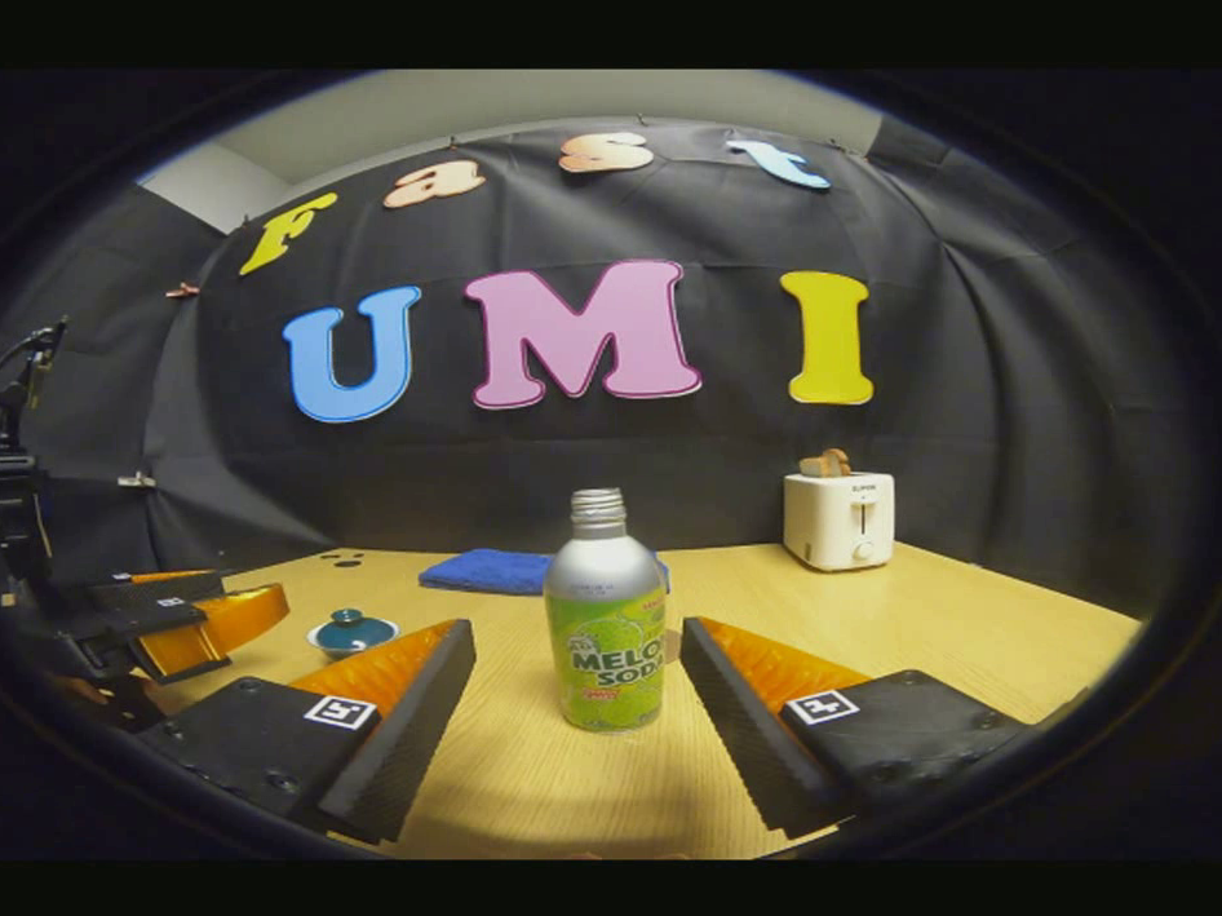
**For my lab report, what is the width of the bottle?**
about 2.5 inches

**Give the depth of the bottle relative to the camera.**
about 7.9 inches

**How much distance separates the camera from the worktop?**
about 12.0 inches

